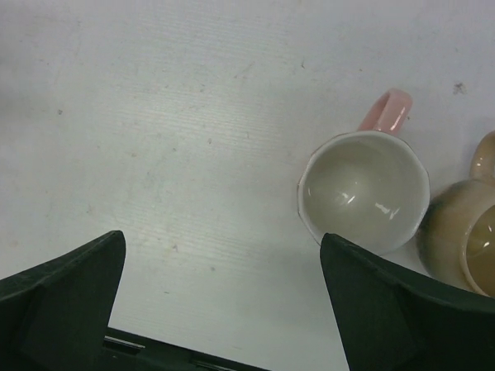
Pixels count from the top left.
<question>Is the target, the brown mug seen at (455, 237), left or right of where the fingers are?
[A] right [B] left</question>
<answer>A</answer>
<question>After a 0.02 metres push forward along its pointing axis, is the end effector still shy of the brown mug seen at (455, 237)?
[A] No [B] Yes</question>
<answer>B</answer>
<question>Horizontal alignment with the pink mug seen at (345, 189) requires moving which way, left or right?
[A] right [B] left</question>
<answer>A</answer>
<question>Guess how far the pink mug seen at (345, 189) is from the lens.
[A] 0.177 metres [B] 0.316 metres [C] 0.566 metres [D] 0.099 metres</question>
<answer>B</answer>
